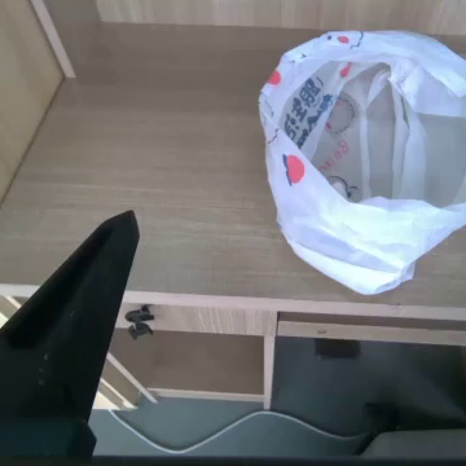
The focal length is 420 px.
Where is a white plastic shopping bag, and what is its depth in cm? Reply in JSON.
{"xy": [385, 143], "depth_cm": 51.9}
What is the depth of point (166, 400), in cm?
100.8
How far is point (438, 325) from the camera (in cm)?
47.8
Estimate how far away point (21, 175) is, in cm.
48.1
